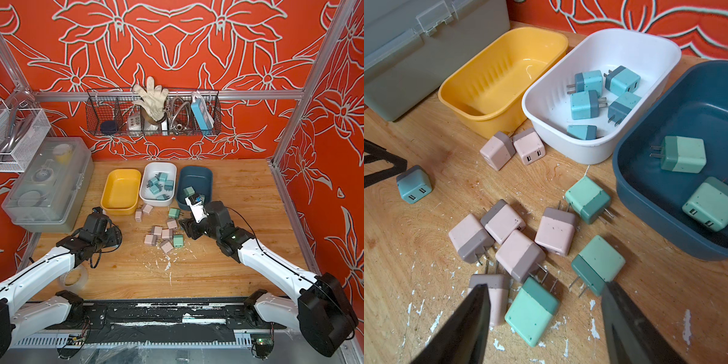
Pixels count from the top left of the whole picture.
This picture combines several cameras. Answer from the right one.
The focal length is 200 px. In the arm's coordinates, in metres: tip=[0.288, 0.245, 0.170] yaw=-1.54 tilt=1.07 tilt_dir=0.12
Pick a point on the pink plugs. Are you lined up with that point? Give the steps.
Pink plugs: at (518, 252)
Spot straight below the gripper: (569, 313)
Error right in the picture ≈ -0.052 m
Error up in the picture ≈ 0.055 m
Picture right, in the arm's axes = (cos(yaw), sin(yaw)) = (cos(-1.54), sin(-1.54)) = (0.031, -1.000)
Picture up, in the arm's axes = (-sin(yaw), cos(yaw)) = (1.000, 0.031)
Move = error right * picture right + error up * picture up = -0.052 * (0.031, -1.000) + 0.055 * (1.000, 0.031) = (0.053, 0.054) m
New position = tip + move = (0.288, 0.245) + (0.053, 0.054) = (0.341, 0.299) m
Distance to move = sqrt(0.053^2 + 0.054^2) = 0.076 m
Lined up (within 0.02 m)? 0.076 >= 0.02, so no
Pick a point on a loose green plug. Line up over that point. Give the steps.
Loose green plug: at (533, 312)
Spot straight below the gripper: (569, 313)
Error right in the picture ≈ -0.035 m
Error up in the picture ≈ 0.000 m
Picture right, in the arm's axes = (cos(yaw), sin(yaw)) = (cos(-1.54), sin(-1.54)) = (0.031, -1.000)
Picture up, in the arm's axes = (-sin(yaw), cos(yaw)) = (1.000, 0.031)
Move = error right * picture right + error up * picture up = -0.035 * (0.031, -1.000) + 0.000 * (1.000, 0.031) = (-0.001, 0.035) m
New position = tip + move = (0.288, 0.245) + (-0.001, 0.035) = (0.287, 0.280) m
Distance to move = sqrt((-0.001)^2 + 0.035^2) = 0.035 m
Lined up already (within 0.02 m)? 0.035 >= 0.02, so no
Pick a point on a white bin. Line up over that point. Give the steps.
White bin: at (575, 153)
Spot straight below the gripper: (569, 313)
Error right in the picture ≈ 0.021 m
Error up in the picture ≈ 0.176 m
Picture right, in the arm's axes = (cos(yaw), sin(yaw)) = (cos(-1.54), sin(-1.54)) = (0.031, -1.000)
Picture up, in the arm's axes = (-sin(yaw), cos(yaw)) = (1.000, 0.031)
Move = error right * picture right + error up * picture up = 0.021 * (0.031, -1.000) + 0.176 * (1.000, 0.031) = (0.177, -0.016) m
New position = tip + move = (0.288, 0.245) + (0.177, -0.016) = (0.465, 0.229) m
Distance to move = sqrt(0.177^2 + (-0.016)^2) = 0.178 m
Lined up already (within 0.02 m)? 0.178 >= 0.02, so no
